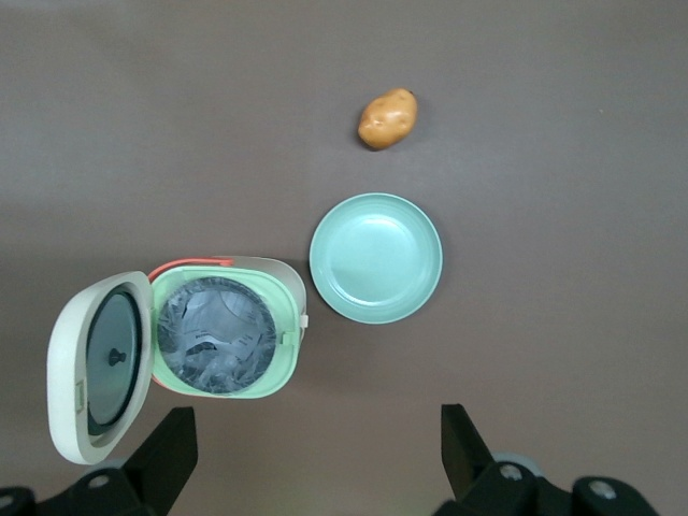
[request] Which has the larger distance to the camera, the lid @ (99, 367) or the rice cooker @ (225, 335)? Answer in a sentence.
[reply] Measured from the camera, the farther of the lid @ (99, 367) and the rice cooker @ (225, 335) is the rice cooker.
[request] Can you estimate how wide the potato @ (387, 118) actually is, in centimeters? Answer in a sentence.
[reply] The physical width of the potato @ (387, 118) comes out to 6.6 cm.
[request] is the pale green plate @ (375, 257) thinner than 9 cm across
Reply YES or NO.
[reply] NO.
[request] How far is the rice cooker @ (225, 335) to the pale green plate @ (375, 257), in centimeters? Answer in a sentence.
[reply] The real-world distance between the rice cooker @ (225, 335) and the pale green plate @ (375, 257) is approximately 26.6 cm.
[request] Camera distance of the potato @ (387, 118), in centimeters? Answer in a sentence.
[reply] The range from the camera to the potato @ (387, 118) is 57.2 cm.
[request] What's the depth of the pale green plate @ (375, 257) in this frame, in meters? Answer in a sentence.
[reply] The distance from the camera to the pale green plate @ (375, 257) is 0.645 m.
